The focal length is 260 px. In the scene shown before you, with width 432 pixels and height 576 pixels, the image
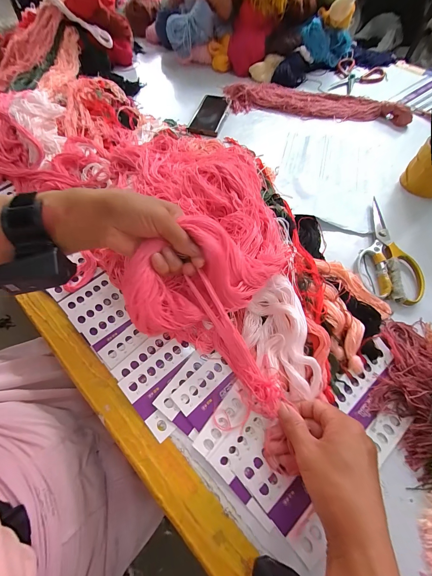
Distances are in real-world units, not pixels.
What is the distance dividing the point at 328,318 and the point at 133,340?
10.07 inches

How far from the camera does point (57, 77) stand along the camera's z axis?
696 millimetres

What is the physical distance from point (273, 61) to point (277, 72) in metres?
0.052

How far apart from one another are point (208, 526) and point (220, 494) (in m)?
0.028

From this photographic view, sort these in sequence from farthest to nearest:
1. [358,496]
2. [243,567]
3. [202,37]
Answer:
[202,37] > [243,567] > [358,496]

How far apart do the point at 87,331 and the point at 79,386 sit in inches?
2.74

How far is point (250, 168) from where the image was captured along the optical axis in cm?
42.5

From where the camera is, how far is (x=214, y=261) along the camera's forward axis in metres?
0.295

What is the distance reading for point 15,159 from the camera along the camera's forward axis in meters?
0.490

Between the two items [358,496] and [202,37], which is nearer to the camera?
[358,496]

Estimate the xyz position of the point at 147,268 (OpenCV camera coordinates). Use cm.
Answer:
(-7.5, -2.2, 28.6)

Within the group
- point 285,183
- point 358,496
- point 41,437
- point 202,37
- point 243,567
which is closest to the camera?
point 358,496

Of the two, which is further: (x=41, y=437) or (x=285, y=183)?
(x=285, y=183)

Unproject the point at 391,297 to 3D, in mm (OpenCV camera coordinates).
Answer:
(258, 15, 384)

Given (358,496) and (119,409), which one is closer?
(358,496)

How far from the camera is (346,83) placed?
29.32 inches

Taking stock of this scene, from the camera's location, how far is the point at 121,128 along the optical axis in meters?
0.534

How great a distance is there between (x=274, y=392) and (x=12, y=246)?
0.311 meters

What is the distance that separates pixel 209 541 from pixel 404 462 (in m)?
0.222

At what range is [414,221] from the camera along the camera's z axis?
1.643 feet

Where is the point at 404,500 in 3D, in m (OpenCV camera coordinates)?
(0.195, 0.219, 0.270)

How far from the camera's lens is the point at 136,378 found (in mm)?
322

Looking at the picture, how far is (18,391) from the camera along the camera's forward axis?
35.7cm
